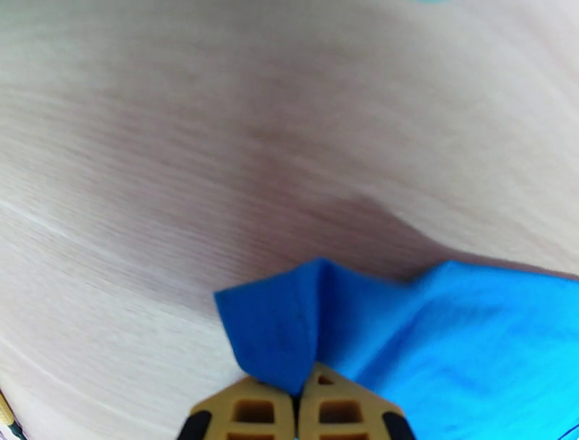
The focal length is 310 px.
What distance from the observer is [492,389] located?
0.124 metres

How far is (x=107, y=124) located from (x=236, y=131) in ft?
0.155

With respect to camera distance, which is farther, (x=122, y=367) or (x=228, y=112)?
(x=122, y=367)

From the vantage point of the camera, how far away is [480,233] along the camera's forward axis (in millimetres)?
101

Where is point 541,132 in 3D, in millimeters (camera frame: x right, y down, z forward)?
(109, -41, 92)

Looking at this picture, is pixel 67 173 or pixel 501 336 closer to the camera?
pixel 67 173

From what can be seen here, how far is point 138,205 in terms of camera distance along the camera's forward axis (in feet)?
0.302

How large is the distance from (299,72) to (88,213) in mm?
88

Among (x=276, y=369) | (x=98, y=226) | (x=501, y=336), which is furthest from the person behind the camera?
(x=501, y=336)

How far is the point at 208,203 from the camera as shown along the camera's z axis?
0.093 meters

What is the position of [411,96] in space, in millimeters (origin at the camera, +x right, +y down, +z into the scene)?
(39, -43, 88)

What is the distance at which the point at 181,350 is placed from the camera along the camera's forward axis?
0.106 m

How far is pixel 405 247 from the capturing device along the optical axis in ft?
0.328

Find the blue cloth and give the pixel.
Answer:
(289, 332)

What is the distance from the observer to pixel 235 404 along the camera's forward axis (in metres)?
0.065

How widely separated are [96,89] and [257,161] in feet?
0.218

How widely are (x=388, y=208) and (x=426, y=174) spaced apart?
0.018m

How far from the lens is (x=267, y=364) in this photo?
73 mm
